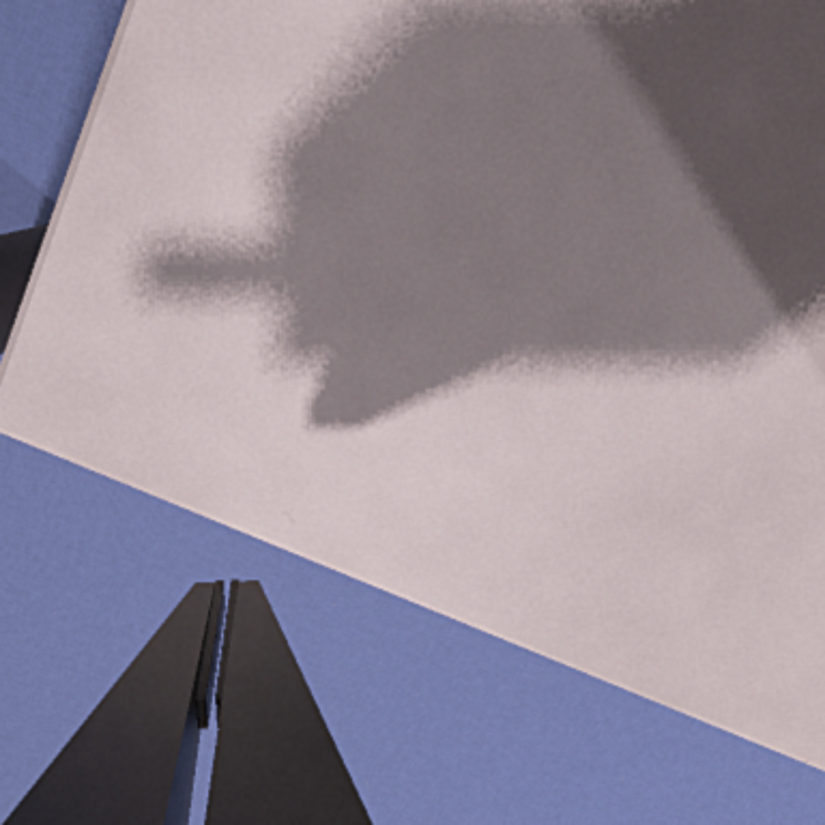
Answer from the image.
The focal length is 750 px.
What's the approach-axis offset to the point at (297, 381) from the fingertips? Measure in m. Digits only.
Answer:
0.040
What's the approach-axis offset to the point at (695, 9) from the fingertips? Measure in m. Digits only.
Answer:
0.037
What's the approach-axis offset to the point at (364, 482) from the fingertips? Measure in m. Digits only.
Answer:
0.039
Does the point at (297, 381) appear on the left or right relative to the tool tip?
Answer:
right
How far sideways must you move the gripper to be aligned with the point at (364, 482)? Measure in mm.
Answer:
26 right
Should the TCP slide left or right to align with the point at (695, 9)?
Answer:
right
